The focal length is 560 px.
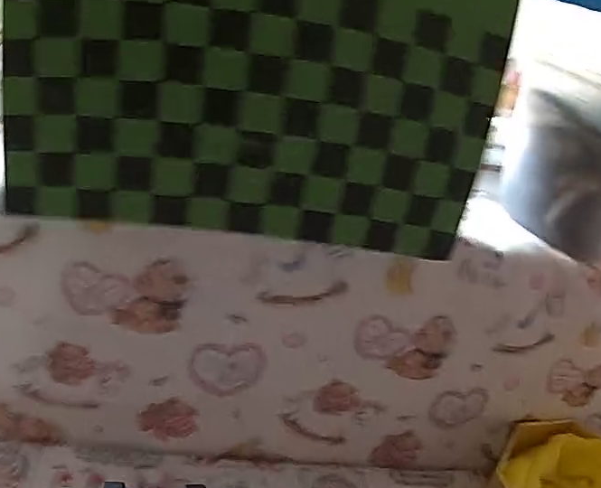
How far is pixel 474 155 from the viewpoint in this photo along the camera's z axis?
7.87 inches

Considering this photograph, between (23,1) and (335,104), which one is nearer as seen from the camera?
(23,1)

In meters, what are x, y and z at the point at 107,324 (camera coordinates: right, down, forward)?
(-0.082, 0.034, 0.224)

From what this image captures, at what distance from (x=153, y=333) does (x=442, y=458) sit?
19.0 cm

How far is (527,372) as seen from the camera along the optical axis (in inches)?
11.36

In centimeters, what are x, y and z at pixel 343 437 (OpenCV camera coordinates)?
(2.6, 10.1, 28.5)

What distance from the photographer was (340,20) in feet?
0.550

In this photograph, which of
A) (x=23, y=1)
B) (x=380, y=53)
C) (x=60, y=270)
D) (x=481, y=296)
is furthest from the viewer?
(x=481, y=296)

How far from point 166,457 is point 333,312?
0.376 ft

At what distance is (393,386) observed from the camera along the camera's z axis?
27.2 cm

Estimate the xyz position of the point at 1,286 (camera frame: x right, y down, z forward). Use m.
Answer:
(-0.124, 0.015, 0.207)

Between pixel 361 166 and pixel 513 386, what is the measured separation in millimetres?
172

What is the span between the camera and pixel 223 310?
235 mm

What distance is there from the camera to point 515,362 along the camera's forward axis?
28.3 centimetres

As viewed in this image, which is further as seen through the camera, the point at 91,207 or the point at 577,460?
the point at 577,460

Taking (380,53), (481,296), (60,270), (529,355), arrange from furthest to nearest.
(529,355)
(481,296)
(60,270)
(380,53)

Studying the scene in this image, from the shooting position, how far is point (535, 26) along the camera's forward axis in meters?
0.279

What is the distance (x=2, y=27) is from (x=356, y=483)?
0.268 m

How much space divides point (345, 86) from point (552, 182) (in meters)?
0.155

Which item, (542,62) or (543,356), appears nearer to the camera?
(542,62)

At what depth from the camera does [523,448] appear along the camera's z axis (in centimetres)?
30.7

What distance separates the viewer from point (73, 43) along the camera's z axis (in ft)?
0.504

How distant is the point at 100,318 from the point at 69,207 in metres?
0.063
